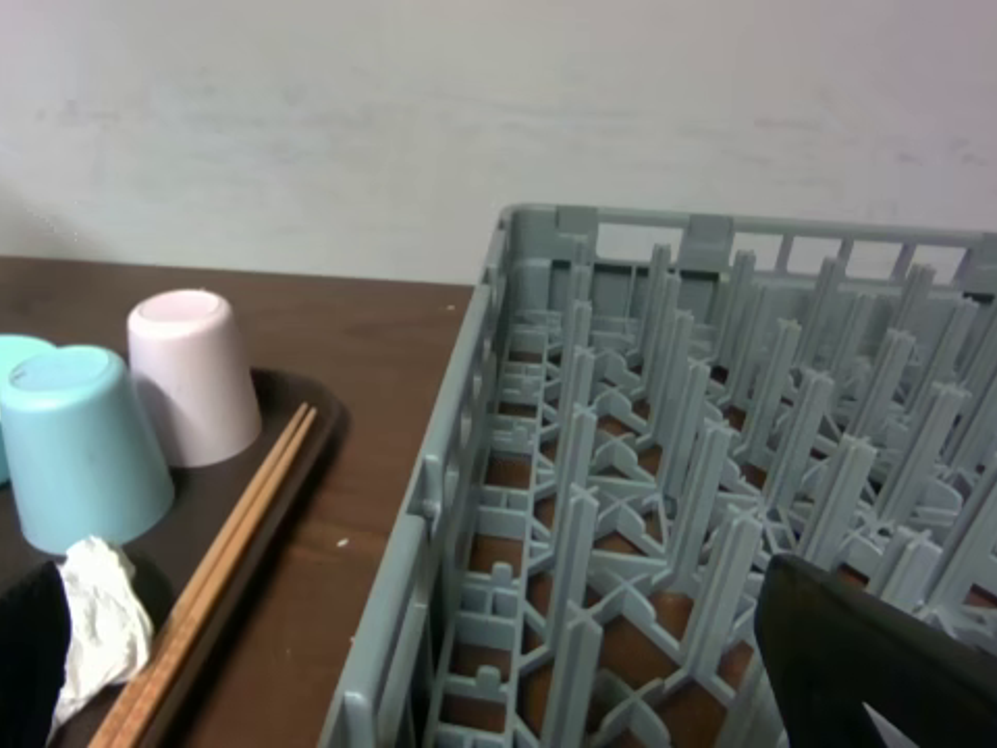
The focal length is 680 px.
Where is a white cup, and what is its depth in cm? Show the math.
Location: (187, 352)
Edges: (170, 291), (213, 462)
Apparent size = sqrt((213 - 170)^2 + (462 - 291)^2) = 176 px
Real size ≈ 10.1 cm
Depth = focal length * real size / apparent size = 680 * 10.1 / 176 = 39.0 cm
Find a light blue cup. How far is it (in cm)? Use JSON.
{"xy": [92, 485], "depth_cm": 31.3}
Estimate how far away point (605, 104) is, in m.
0.53
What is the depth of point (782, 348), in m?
0.37
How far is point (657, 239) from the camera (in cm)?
56.4
